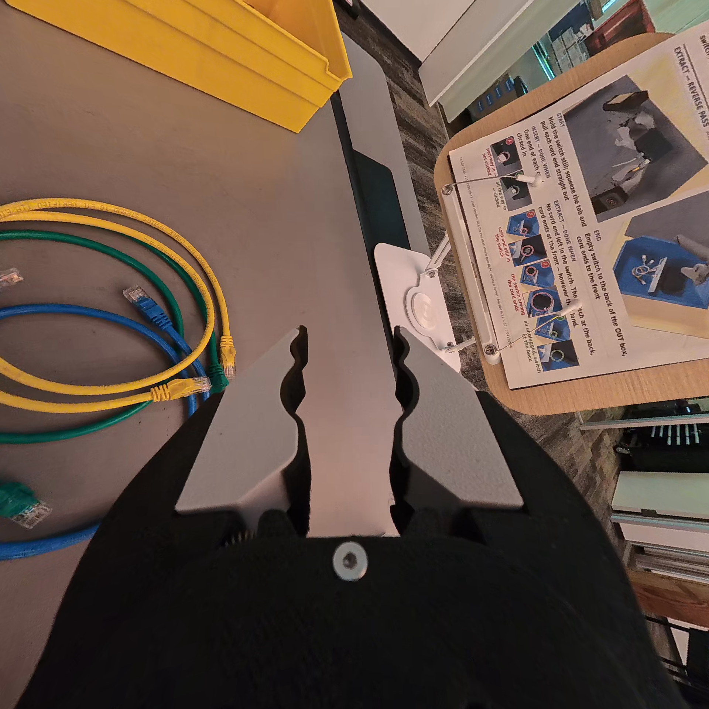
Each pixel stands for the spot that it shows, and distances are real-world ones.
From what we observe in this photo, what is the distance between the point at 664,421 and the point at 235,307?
404.1 cm

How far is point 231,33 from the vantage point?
27.5 centimetres

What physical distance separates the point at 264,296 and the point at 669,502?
4.547 metres

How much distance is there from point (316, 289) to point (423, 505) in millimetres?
321

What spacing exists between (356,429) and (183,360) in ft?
0.656

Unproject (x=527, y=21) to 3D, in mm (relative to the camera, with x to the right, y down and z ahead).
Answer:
(1402, -2695, 2405)

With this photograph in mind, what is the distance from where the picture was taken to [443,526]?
0.066 meters

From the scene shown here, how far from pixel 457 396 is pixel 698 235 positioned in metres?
0.330

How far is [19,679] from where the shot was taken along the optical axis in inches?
6.36

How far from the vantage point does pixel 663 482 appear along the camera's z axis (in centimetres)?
333.9

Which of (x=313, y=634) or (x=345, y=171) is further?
(x=345, y=171)

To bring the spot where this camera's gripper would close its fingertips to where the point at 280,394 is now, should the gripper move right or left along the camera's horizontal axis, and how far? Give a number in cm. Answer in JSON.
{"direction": "left", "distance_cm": 2.1}

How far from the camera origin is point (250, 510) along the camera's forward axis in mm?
64

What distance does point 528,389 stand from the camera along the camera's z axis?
0.311 m

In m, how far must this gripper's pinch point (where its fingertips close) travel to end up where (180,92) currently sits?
0.353

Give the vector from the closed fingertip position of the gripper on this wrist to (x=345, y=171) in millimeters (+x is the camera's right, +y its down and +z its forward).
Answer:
(-12, -272, 305)

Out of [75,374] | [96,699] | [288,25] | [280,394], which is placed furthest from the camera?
[288,25]

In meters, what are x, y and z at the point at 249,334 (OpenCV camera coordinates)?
(-0.104, -0.020, 0.295)

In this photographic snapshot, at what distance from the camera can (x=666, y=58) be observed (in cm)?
26.6

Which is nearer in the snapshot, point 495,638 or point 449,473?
point 495,638

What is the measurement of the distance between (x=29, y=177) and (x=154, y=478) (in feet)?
0.942

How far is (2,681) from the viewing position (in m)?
0.158

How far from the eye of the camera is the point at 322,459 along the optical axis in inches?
12.36

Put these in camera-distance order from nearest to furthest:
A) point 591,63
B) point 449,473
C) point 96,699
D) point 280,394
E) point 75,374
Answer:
point 96,699
point 449,473
point 280,394
point 75,374
point 591,63

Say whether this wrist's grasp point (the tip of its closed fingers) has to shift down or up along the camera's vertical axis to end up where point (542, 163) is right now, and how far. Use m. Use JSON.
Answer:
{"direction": "up", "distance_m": 0.189}

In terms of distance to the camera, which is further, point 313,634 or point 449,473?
point 449,473

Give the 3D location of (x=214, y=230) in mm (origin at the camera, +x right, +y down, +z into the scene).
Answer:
(-140, -124, 298)
